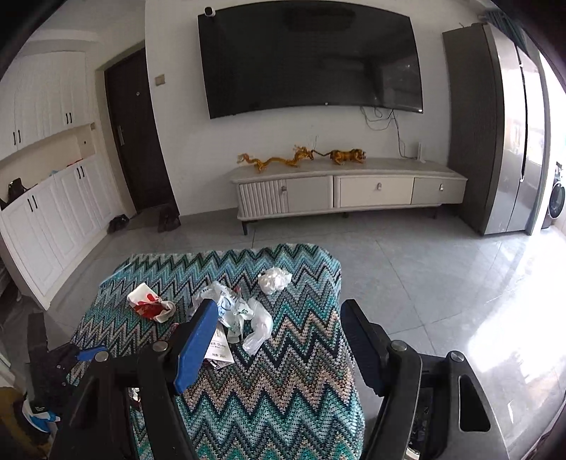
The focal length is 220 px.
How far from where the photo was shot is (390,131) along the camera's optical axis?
4.352 ft

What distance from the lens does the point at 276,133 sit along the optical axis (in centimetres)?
135.1

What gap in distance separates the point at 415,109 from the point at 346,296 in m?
1.460

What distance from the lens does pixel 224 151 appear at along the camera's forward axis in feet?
4.666

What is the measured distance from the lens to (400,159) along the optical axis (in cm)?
143.0

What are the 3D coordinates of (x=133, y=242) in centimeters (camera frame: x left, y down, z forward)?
(133.2, -3.8, 167.0)

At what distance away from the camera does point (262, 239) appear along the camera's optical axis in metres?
1.445

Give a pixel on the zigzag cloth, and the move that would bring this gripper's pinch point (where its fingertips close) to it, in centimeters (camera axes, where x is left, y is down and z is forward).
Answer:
(283, 389), offset (-0.4, 15.8, 12.3)

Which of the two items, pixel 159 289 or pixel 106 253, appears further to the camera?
pixel 106 253

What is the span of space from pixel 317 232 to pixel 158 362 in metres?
1.414

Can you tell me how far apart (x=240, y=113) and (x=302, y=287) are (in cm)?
130.1

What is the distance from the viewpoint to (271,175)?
1276mm

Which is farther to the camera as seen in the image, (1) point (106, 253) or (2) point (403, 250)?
(1) point (106, 253)

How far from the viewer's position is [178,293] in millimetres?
433

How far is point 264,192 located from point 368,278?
2.609 feet

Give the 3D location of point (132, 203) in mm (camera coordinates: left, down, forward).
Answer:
(1833, -535, 2243)

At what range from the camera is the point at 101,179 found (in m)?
1.751
